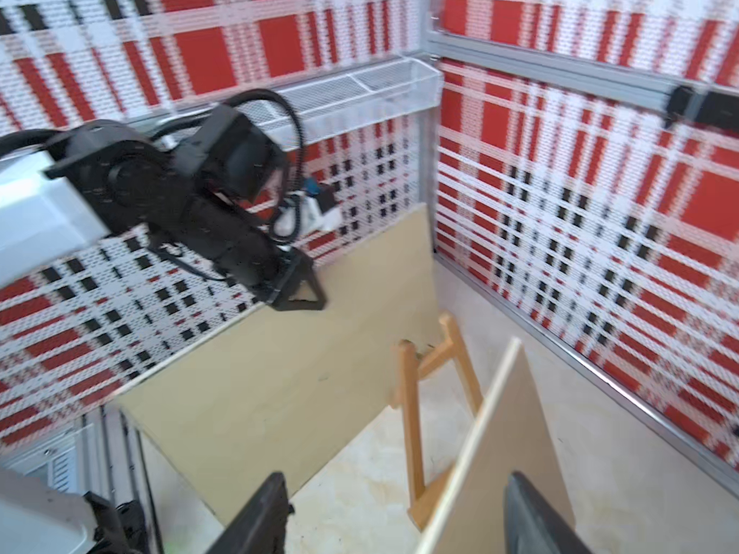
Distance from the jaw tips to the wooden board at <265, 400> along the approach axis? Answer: approximately 293mm
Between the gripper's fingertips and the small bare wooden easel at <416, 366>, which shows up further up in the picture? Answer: the small bare wooden easel at <416, 366>
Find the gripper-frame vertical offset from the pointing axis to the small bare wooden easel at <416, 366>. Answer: 185mm down
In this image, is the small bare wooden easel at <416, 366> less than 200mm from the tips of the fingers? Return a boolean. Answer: false
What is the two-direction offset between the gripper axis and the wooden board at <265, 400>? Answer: 162mm to the left, 236mm down
